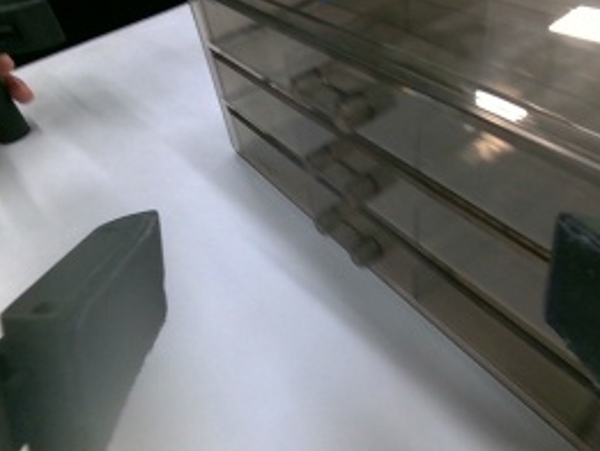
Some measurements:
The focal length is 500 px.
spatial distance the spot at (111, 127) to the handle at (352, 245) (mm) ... 224
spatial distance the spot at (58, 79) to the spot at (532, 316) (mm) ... 427
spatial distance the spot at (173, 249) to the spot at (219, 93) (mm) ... 89
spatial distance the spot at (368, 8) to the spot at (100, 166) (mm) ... 195
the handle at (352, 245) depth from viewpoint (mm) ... 220
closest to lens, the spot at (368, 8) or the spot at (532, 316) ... spot at (532, 316)
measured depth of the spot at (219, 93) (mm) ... 274
